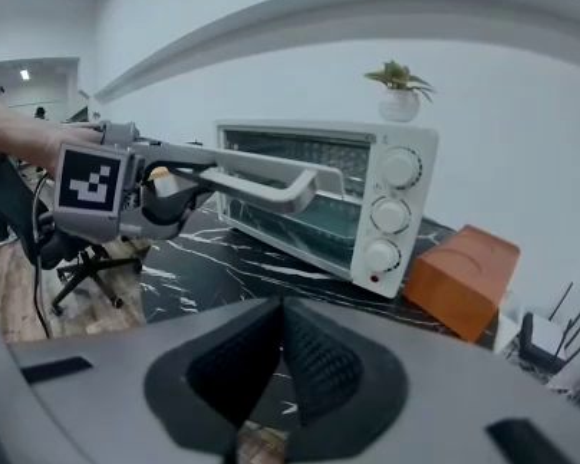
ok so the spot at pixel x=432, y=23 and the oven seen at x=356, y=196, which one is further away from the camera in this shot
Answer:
the spot at pixel x=432, y=23
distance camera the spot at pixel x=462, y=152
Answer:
approx. 57.5 cm
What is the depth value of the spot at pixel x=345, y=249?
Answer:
approx. 34.8 cm
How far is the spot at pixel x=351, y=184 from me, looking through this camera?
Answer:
approx. 29.9 cm
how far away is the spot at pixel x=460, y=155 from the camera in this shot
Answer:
approx. 58.3 cm
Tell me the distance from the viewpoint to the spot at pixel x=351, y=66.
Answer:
approx. 64.4 cm
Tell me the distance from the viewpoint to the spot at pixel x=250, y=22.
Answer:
approx. 72.0 cm
